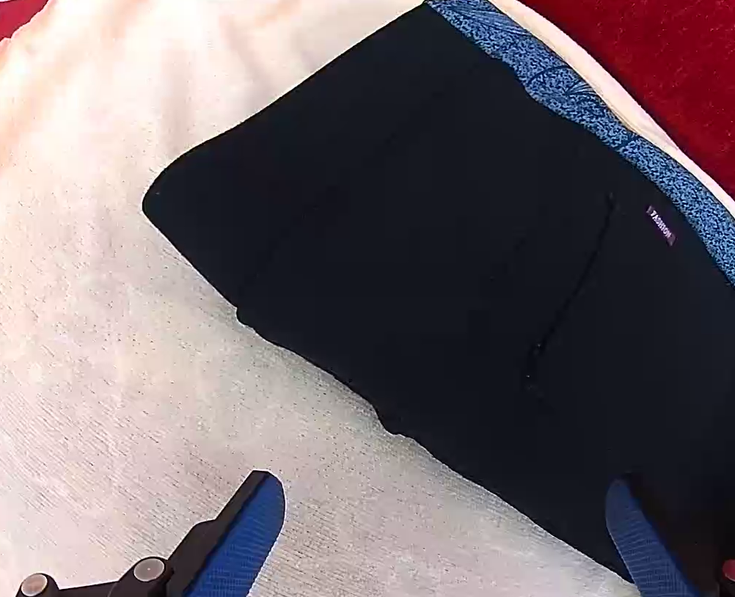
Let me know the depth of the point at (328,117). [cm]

~15.2 cm

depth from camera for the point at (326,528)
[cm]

~14.0 cm

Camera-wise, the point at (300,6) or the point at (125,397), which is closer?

the point at (125,397)

